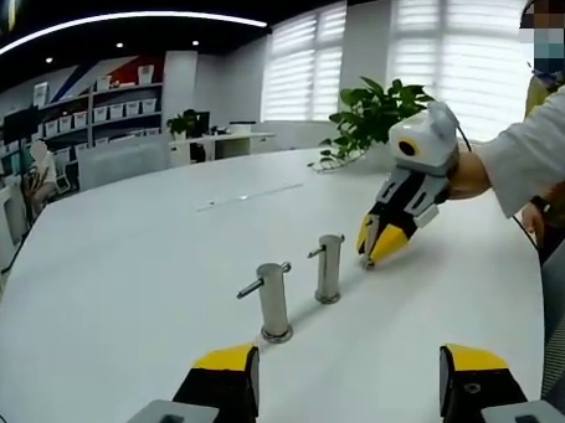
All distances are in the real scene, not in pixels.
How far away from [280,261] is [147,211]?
360 mm

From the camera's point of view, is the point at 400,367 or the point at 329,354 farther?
the point at 329,354

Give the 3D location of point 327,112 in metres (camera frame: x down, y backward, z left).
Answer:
(-1.297, -3.206, -0.528)

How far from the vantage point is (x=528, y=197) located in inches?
9.04

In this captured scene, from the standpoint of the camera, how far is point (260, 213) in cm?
48.2

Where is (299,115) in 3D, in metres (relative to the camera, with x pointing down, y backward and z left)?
(-1.371, -3.597, -0.201)

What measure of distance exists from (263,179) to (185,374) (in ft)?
2.045

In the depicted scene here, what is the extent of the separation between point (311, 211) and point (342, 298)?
0.258 meters

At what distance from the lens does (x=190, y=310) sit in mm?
232

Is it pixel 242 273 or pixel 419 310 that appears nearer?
pixel 419 310

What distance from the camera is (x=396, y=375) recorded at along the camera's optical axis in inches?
5.85

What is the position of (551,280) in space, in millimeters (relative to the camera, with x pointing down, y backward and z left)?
(93, -211, -373)

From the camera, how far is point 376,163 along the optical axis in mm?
884

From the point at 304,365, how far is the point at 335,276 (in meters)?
0.091

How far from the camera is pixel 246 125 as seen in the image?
369.7 centimetres

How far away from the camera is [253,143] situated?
328.6 cm

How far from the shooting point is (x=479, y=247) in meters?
0.326

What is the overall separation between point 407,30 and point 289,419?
308.8cm

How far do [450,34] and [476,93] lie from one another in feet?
2.303

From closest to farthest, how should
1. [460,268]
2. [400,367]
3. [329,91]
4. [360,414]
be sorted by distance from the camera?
[360,414] → [400,367] → [460,268] → [329,91]

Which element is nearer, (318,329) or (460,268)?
(318,329)

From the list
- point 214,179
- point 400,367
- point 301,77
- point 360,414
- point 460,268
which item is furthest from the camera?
point 301,77

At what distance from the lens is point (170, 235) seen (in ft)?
1.316
